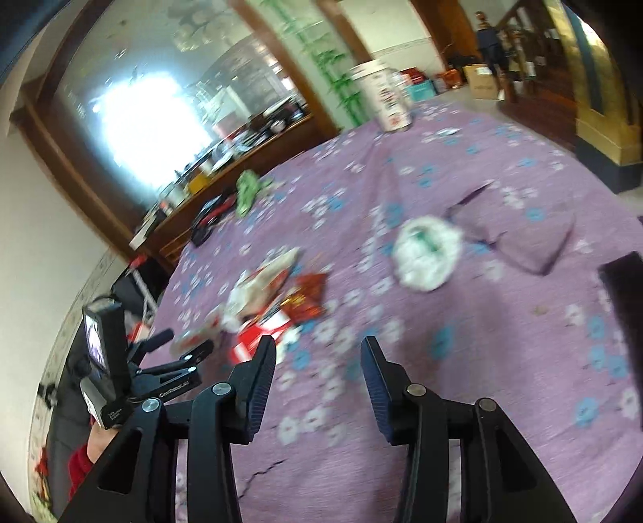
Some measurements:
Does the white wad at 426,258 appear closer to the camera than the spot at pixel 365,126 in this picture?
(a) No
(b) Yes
(b)
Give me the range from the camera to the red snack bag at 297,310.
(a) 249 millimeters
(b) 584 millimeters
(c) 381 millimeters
(a)
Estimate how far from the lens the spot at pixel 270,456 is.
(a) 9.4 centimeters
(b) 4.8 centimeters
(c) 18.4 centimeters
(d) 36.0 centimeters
(c)
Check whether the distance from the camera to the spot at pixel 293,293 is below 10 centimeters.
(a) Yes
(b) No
(b)
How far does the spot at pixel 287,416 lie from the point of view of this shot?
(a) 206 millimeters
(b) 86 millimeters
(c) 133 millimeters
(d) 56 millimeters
(a)
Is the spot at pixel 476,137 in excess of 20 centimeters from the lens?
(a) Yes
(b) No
(a)
